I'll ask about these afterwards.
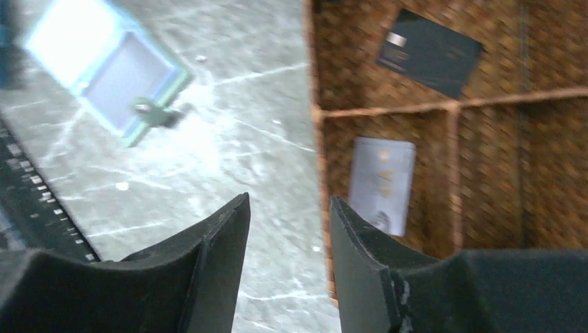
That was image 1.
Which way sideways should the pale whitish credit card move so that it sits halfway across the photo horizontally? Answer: Left.
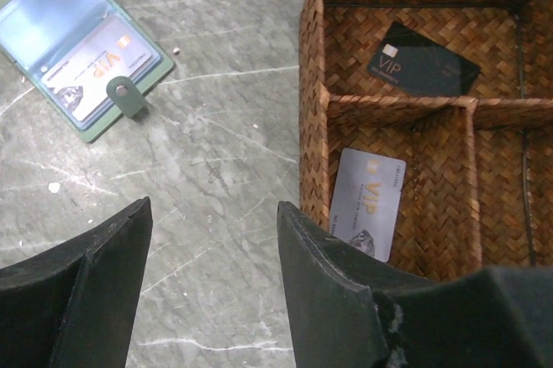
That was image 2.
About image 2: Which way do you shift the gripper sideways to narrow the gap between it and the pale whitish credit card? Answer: Left.
